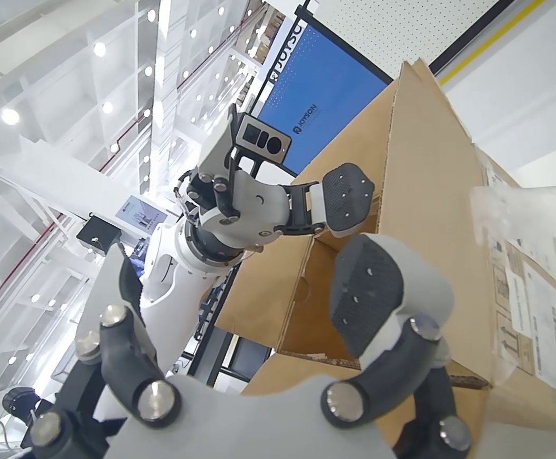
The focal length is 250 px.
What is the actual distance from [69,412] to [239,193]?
0.513 ft

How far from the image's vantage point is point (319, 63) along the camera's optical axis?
1875 millimetres

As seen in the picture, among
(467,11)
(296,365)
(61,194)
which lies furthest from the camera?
(61,194)

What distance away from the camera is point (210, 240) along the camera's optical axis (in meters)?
0.24

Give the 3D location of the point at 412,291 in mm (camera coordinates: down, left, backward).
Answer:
(18, -38, -75)

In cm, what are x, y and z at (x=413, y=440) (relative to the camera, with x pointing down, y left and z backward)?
(5.7, -3.7, -7.0)

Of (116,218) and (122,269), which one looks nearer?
(122,269)

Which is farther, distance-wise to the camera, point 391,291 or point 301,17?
point 301,17

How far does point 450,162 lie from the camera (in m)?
0.21

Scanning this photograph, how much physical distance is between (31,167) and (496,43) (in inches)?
194.46

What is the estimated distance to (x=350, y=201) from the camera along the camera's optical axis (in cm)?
19.9

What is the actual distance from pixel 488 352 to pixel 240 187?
0.20 m

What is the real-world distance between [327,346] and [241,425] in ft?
1.42

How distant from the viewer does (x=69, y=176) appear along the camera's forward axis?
10.573ft

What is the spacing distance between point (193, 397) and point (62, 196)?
4241 millimetres

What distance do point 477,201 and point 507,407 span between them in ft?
0.48

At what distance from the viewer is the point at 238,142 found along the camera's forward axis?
25.0 centimetres

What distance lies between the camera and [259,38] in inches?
245.38

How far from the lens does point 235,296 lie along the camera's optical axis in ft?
1.56

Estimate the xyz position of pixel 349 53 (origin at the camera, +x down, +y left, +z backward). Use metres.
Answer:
(-1.263, -0.518, -1.776)

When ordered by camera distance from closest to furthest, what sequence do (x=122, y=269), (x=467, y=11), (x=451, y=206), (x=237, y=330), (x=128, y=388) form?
(x=128, y=388) < (x=122, y=269) < (x=451, y=206) < (x=237, y=330) < (x=467, y=11)

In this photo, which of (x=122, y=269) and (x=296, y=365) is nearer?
(x=122, y=269)

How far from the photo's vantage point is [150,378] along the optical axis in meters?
0.06
